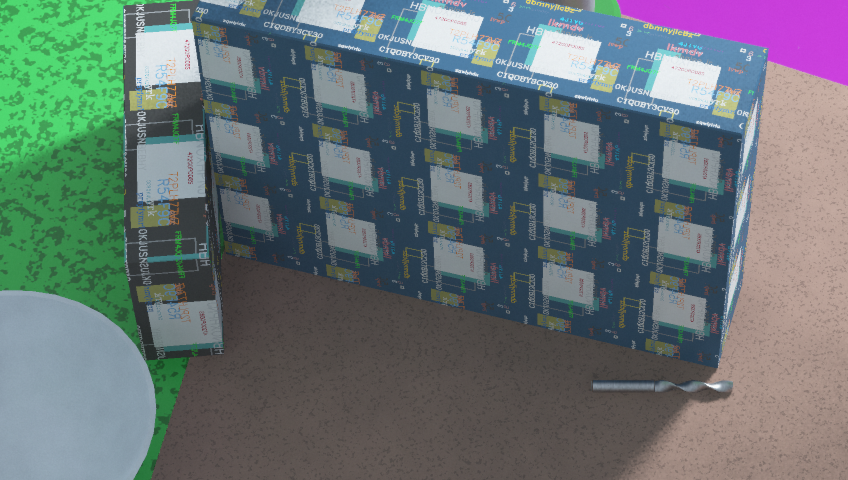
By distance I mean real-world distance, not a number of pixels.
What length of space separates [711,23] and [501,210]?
1.243m

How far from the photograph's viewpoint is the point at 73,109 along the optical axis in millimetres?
1477

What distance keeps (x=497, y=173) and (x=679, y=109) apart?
0.110 meters

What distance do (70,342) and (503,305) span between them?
22.5 cm

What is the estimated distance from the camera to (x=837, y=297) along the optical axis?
1384mm

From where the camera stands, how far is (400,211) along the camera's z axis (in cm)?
133.4

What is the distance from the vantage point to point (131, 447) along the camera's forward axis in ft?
4.296

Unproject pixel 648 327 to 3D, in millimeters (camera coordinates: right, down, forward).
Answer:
(115, 45, 1348)

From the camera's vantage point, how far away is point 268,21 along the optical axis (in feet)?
4.128

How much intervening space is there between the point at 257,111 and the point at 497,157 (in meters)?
0.124

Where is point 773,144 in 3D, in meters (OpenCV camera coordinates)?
(0.193, -0.053, 1.448)

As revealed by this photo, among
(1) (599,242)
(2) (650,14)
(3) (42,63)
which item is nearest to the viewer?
(1) (599,242)

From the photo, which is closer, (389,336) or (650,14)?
(389,336)

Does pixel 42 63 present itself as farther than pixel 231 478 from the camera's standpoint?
Yes

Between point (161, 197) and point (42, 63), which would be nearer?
point (161, 197)

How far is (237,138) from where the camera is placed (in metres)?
1.327

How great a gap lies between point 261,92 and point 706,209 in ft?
0.739

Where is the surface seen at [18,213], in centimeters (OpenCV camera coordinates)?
(-22.1, -1.4, 143.3)

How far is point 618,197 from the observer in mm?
1271

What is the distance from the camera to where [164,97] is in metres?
1.367

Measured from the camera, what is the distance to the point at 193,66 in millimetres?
1380

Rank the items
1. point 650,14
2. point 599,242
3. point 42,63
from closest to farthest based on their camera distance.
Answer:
1. point 599,242
2. point 42,63
3. point 650,14

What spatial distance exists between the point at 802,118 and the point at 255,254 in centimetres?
31.4
